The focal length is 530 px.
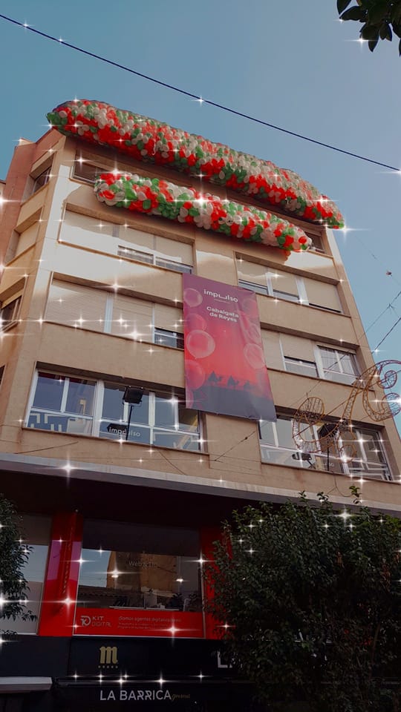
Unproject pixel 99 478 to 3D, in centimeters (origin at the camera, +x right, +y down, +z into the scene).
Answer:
(-180, 219, 942)

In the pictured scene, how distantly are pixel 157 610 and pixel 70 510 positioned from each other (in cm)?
253

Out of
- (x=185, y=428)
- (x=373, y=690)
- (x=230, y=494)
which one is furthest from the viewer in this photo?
(x=185, y=428)

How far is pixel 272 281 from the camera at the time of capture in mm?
17953

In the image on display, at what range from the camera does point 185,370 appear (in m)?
13.3

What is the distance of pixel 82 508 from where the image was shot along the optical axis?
10.3 meters

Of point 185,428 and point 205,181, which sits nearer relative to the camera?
point 185,428

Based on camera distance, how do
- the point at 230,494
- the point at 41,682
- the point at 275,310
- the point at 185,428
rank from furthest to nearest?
the point at 275,310
the point at 185,428
the point at 230,494
the point at 41,682

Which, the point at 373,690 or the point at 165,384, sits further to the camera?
the point at 165,384

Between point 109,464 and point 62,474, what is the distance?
1.75 metres

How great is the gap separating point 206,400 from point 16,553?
604cm

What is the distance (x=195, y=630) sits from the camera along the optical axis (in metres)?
10.0

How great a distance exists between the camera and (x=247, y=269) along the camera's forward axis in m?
17.9

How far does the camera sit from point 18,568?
26.9 ft

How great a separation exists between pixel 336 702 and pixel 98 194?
14.3 meters

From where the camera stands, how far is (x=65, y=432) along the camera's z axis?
1111 centimetres

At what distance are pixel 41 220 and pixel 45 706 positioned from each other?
12020mm

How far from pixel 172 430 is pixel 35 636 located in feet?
16.8

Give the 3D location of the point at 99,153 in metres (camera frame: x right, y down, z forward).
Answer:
(-3.48, -6.97, 18.06)

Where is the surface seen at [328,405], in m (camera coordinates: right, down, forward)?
(3.56, 1.37, 14.64)

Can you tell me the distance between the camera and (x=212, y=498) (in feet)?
33.8

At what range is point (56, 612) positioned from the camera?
9.19m

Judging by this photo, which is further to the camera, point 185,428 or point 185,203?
point 185,203
